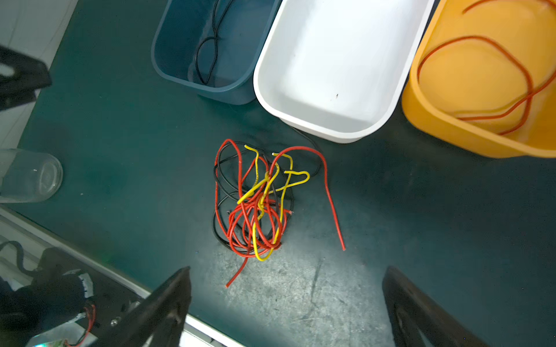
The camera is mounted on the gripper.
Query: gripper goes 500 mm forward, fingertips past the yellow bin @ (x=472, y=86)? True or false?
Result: True
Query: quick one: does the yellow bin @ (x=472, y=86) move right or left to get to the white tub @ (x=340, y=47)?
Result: Left
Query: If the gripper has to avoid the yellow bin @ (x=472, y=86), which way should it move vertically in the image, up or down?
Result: Down
